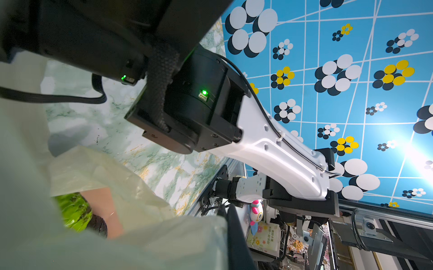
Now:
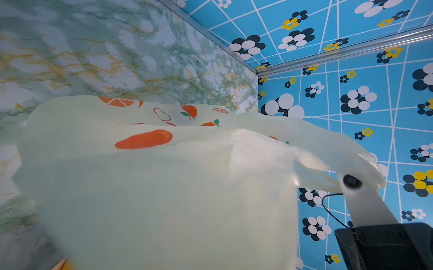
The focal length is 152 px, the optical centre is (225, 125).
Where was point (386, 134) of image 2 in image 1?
[365, 27]
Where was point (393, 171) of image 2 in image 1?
[366, 70]
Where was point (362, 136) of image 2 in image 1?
[340, 36]
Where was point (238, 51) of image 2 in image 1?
out of view
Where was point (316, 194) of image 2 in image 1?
[291, 111]
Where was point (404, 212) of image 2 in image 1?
[368, 109]
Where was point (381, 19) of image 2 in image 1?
out of view
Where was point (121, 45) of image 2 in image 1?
out of view
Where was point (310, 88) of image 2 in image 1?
out of view
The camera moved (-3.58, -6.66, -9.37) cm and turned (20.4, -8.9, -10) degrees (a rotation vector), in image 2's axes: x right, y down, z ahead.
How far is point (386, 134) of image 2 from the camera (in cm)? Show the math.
Match in image 1: (365, 27)
Lens distortion: small, but non-square pixels can throw off triangulation
Estimated depth ≈ 57.5 cm
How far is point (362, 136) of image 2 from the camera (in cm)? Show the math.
Match in image 1: (340, 36)
Lens distortion: small, but non-square pixels can throw off triangulation
Estimated depth ≈ 61.5 cm
